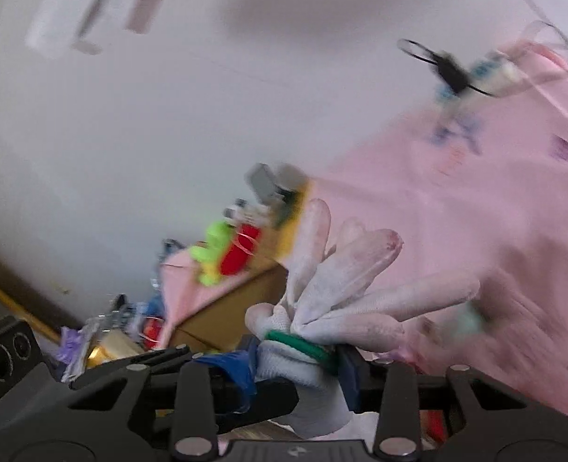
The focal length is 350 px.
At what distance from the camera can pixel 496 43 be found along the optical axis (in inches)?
19.54

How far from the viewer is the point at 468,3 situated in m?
0.467

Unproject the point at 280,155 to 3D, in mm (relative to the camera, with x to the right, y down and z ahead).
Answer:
(-10, -182, 821)

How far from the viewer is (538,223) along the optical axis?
10.97 inches

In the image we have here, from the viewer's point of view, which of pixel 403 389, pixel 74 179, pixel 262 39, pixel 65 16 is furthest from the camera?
pixel 74 179

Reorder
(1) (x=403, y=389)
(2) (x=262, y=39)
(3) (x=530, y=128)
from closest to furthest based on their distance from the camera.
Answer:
(1) (x=403, y=389), (3) (x=530, y=128), (2) (x=262, y=39)

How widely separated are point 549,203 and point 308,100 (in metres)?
0.539

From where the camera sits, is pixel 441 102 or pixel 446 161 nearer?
pixel 446 161

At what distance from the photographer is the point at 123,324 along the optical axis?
112.9cm

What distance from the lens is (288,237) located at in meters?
0.734

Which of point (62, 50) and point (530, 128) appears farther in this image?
point (62, 50)

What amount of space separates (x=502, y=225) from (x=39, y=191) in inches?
56.66

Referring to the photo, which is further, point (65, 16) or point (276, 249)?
point (276, 249)

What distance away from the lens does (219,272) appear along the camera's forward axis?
0.916m

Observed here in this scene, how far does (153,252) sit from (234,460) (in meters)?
1.235

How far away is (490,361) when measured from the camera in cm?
18.8

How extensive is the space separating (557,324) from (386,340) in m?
0.203

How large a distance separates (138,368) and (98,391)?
17mm

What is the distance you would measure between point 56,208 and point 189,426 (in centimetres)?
140.9

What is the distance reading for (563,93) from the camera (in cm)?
33.1

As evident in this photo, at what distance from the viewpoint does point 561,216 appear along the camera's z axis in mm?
258

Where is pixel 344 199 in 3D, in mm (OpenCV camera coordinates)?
(115, -60, 652)

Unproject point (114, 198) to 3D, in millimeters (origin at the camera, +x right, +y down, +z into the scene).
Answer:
(-561, -117, 1056)
